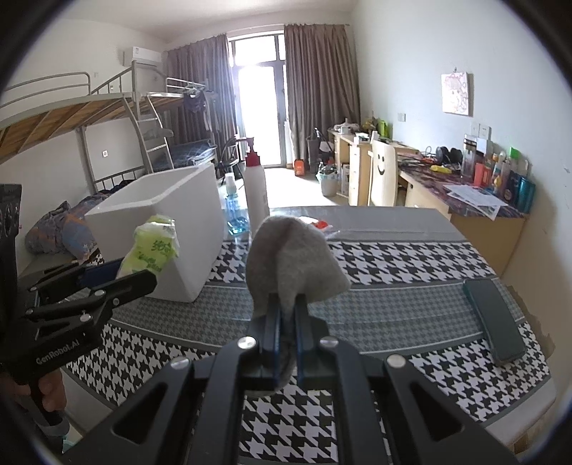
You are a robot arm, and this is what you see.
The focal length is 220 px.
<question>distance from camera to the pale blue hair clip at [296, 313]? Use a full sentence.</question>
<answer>There isn't a pale blue hair clip in this view.</answer>
<question>Where in the image do you see any box, and how far from the camera (in inches)?</question>
<answer>[195, 229], 12.0 inches</answer>
<question>Is the spot at [146, 145] more in the foreground than the houndstooth table at [393, 265]? Answer yes or no.</question>
<answer>no</answer>
<question>Do you have the blue spray bottle in sight? Answer yes or no.</question>
<answer>yes</answer>
